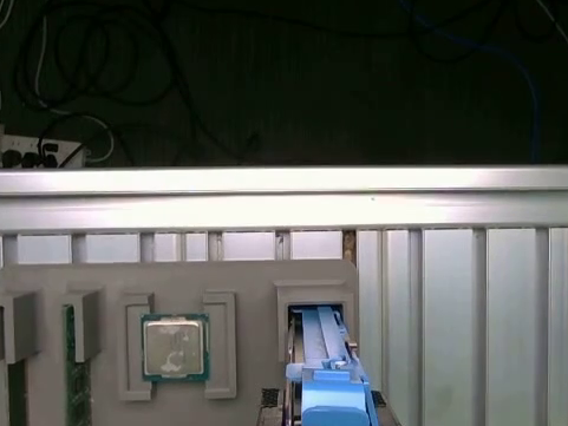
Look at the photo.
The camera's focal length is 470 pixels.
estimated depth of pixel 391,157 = 44.1 inches
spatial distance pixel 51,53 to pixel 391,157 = 33.0 inches
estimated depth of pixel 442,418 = 11.0 inches
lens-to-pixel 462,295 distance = 11.0 inches
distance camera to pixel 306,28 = 43.9 inches
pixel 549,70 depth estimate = 44.2 inches
